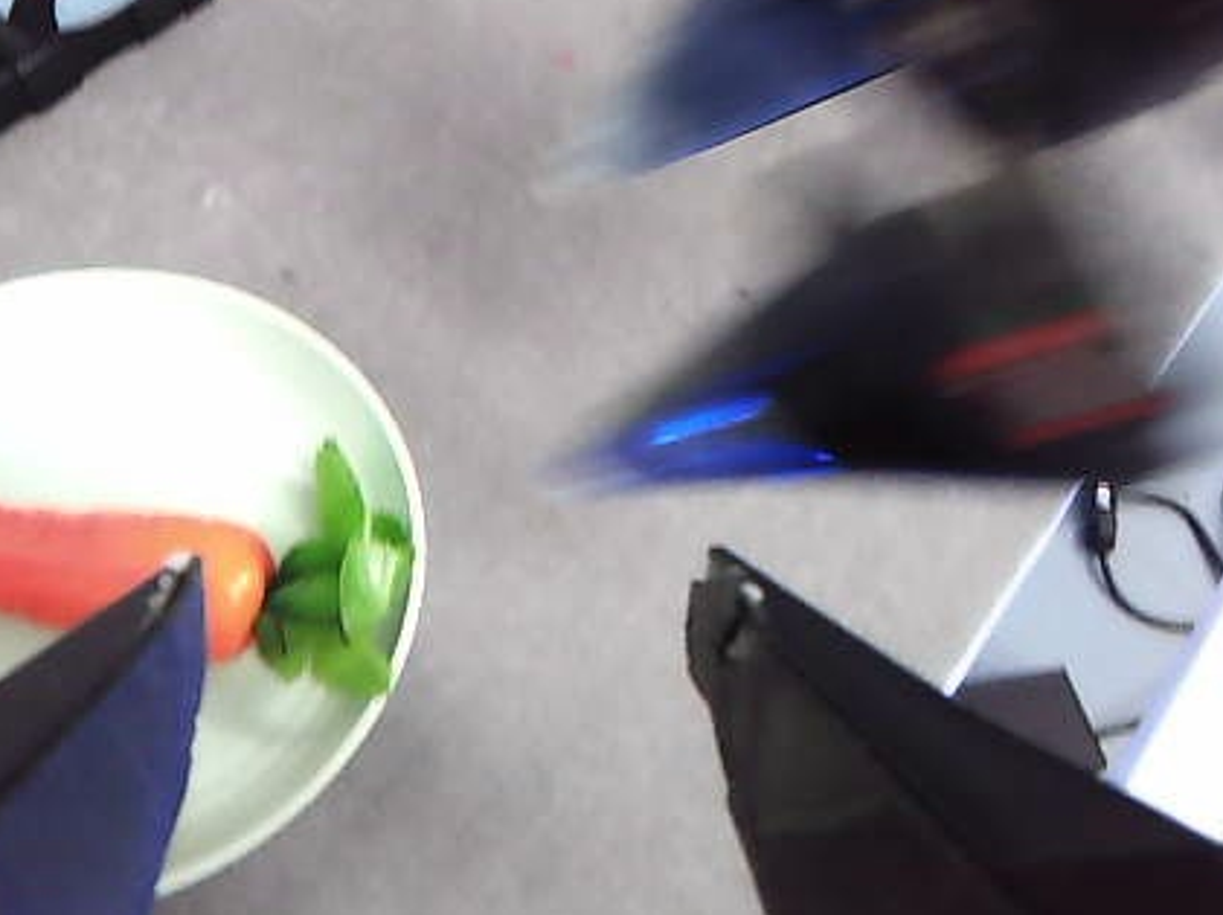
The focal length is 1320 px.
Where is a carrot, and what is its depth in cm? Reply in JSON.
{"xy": [47, 567], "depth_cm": 36.9}
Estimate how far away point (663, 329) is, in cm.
47.6
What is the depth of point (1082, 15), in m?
0.196
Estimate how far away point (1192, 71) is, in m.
0.192
